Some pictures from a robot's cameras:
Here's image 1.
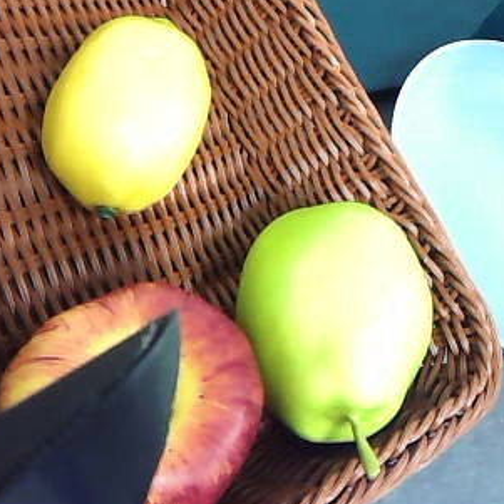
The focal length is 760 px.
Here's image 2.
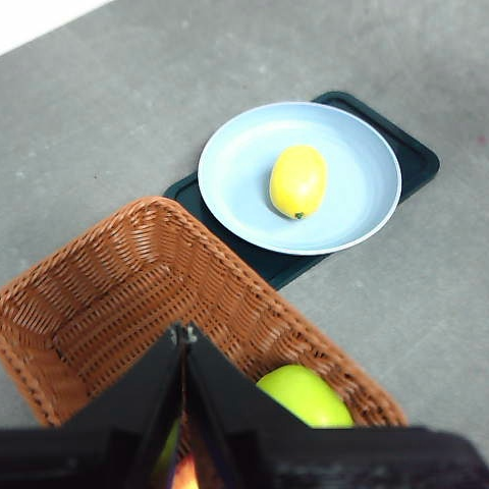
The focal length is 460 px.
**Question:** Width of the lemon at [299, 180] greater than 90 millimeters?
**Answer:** nope

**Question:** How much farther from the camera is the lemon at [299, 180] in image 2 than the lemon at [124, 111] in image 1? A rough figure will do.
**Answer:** 178 millimeters

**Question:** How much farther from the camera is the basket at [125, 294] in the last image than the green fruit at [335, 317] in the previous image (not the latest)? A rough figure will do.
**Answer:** 196 millimeters

